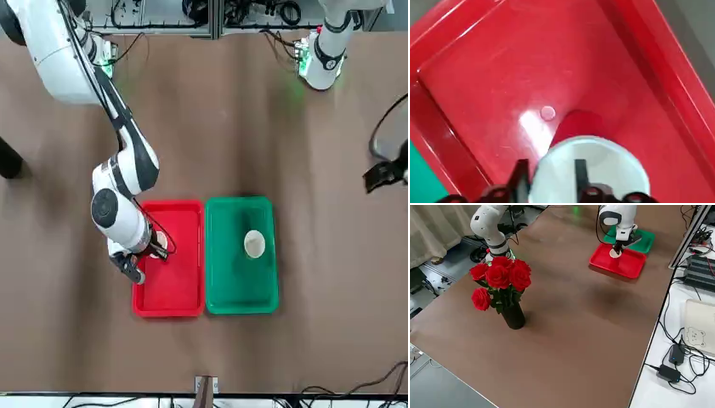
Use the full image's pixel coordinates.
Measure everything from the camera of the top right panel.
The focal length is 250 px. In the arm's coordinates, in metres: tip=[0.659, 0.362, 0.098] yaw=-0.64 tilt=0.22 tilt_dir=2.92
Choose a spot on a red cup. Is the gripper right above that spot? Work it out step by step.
Red cup: pixel (616, 168)
Where the gripper would land: (553, 169)
Offset right in the picture ≈ 0.039 m
Offset up in the picture ≈ 0.013 m
Picture right, in the arm's axes = (cos(yaw), sin(yaw)) = (cos(-0.64), sin(-0.64)) = (0.802, -0.597)
Picture up, in the arm's axes = (-sin(yaw), cos(yaw)) = (0.597, 0.802)
Move = offset right * picture right + offset up * picture up = 0.039 * (0.802, -0.597) + 0.013 * (0.597, 0.802) = (0.039, -0.013) m
Goal = tip + move = (0.659, 0.362) + (0.039, -0.013) = (0.698, 0.349) m
Length of the move = sqrt(0.039^2 + (-0.013)^2) = 0.041 m
Lined up (within 0.02 m)? 0.041 >= 0.02, so no
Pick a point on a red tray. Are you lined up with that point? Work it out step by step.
Red tray: pixel (521, 57)
Where the gripper would land: (553, 169)
Offset right in the picture ≈ -0.052 m
Offset up in the picture ≈ 0.063 m
Picture right, in the arm's axes = (cos(yaw), sin(yaw)) = (cos(-0.64), sin(-0.64)) = (0.802, -0.597)
Picture up, in the arm's axes = (-sin(yaw), cos(yaw)) = (0.597, 0.802)
Move = offset right * picture right + offset up * picture up = -0.052 * (0.802, -0.597) + 0.063 * (0.597, 0.802) = (-0.004, 0.082) m
Goal = tip + move = (0.659, 0.362) + (-0.004, 0.082) = (0.655, 0.444) m
Length of the move = sqrt((-0.004)^2 + 0.082^2) = 0.082 m
Lined up (within 0.02 m)? 0.082 >= 0.02, so no
